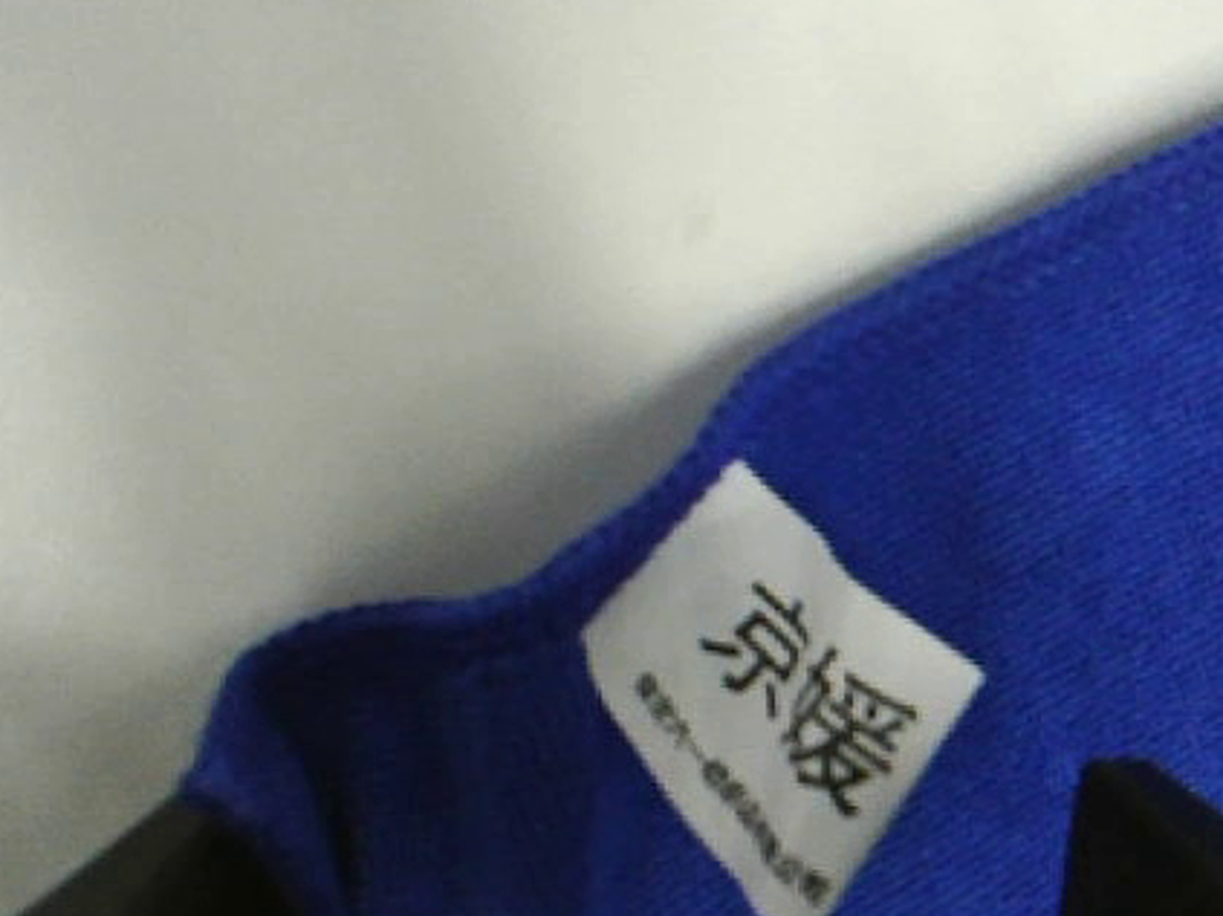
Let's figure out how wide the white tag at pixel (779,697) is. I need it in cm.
Approximately 3.2 centimetres.
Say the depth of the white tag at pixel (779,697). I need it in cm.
Close to 12.9 centimetres.
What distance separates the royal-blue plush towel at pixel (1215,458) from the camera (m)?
0.142 metres.
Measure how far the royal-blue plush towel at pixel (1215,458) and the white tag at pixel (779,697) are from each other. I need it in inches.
Looks like 2.0 inches.
